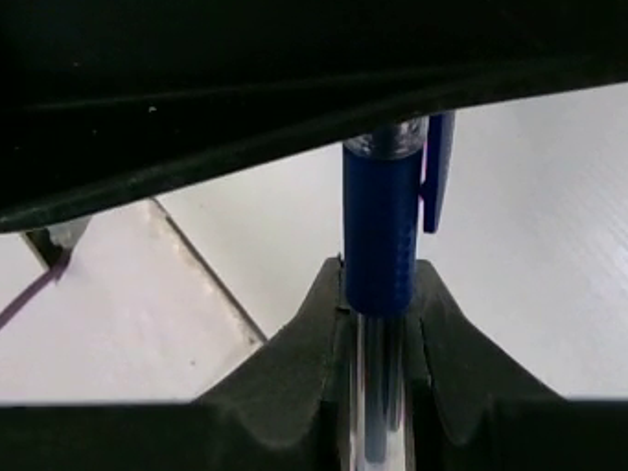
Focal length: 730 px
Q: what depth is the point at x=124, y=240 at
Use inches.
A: approximately 18.0 inches
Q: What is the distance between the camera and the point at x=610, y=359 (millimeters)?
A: approximately 295 millimeters
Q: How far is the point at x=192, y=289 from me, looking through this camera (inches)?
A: approximately 17.2 inches
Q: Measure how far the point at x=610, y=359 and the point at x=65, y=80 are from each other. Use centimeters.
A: approximately 27.4 centimeters
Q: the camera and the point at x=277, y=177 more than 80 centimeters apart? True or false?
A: false
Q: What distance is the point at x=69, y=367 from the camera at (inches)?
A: approximately 21.7 inches
